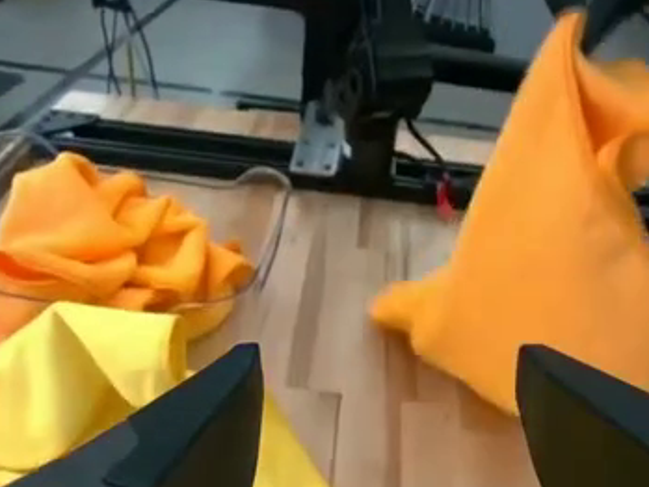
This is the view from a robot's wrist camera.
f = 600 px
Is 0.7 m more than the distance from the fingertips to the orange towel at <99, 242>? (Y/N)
Y
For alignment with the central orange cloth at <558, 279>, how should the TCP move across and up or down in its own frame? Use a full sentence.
To line the gripper up with the central orange cloth at <558, 279> in its own frame, it should move 0.104 m to the right and 0.059 m down.
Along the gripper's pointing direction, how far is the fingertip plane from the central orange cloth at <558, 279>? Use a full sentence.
The approach depth from the fingertips to the central orange cloth at <558, 279> is about 0.195 m.
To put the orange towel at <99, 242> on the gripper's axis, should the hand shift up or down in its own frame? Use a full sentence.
In the gripper's own frame, the vertical direction toward the orange towel at <99, 242> is down.
